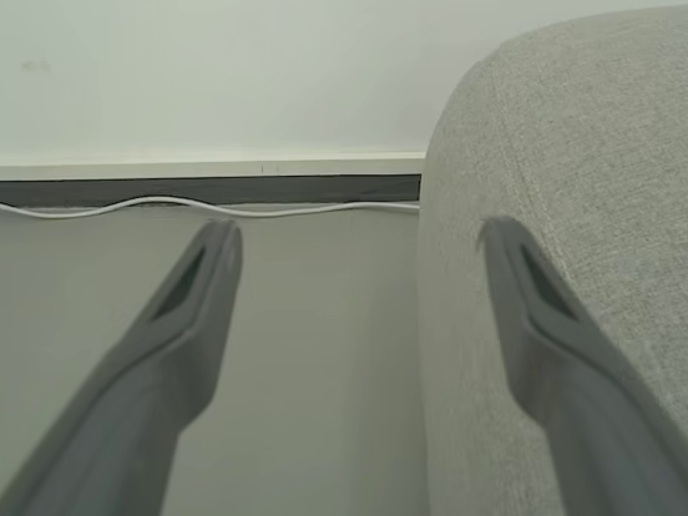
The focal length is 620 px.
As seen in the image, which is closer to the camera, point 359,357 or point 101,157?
point 359,357

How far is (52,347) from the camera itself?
0.629 meters

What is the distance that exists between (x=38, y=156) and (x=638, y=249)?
0.752 metres

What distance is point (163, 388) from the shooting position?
8.3cm

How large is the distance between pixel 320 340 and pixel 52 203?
432mm

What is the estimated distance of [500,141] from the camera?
288 mm

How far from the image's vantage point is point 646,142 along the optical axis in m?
0.236

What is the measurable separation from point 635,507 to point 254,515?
466 millimetres

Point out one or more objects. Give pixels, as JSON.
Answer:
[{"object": "white cable", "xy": [168, 200]}]

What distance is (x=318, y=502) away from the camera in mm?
491

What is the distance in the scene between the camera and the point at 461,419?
24.6cm

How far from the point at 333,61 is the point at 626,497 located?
62.9 centimetres

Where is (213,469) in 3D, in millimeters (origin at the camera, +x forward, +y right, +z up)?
(519, -106, -170)

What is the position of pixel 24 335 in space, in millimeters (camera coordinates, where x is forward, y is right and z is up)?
(642, -331, -80)

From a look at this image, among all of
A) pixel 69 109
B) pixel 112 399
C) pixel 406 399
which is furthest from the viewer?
pixel 69 109

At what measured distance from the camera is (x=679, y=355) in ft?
0.567

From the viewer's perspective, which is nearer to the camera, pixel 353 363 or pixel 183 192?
pixel 353 363

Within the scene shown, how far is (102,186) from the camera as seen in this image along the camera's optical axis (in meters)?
0.774
